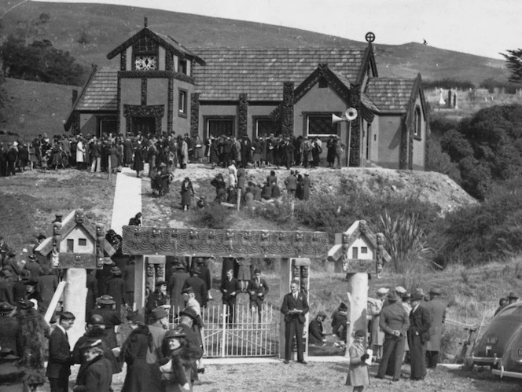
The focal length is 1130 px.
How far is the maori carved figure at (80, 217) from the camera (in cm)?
2126.6
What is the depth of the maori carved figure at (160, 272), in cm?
2204.7
